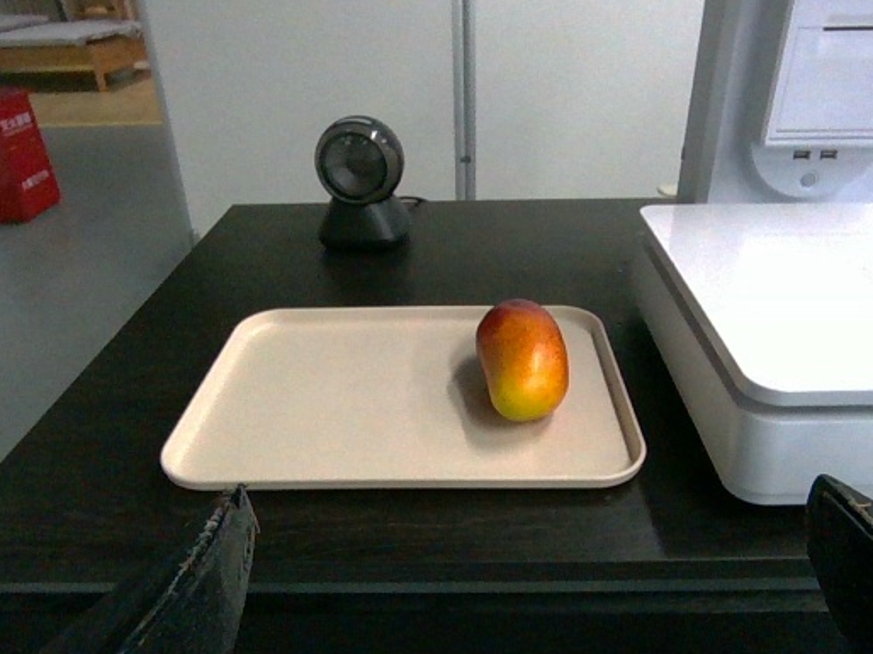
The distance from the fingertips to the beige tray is 15.3 inches.
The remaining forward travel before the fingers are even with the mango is 12.0 inches.
